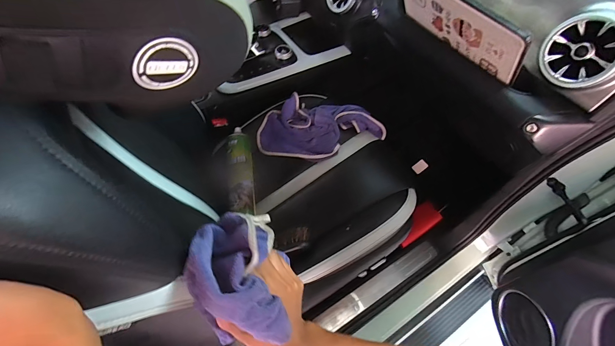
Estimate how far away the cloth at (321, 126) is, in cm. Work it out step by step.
Opposite edges: (261, 123), (386, 136)
Actual size ~ 35.1 cm
Apparent size = sqrt((386 - 261)**2 + (136 - 123)**2) = 126 px
Focal length ~ 290 px
Depth = focal length * actual size / apparent size = 290 * 35.1 / 126 = 80.8 cm
